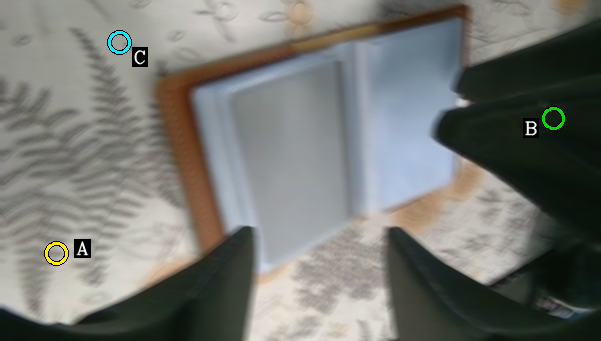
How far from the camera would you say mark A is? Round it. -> 17 cm
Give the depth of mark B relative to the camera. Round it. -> 15 cm
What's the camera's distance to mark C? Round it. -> 15 cm
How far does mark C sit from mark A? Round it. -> 8 cm
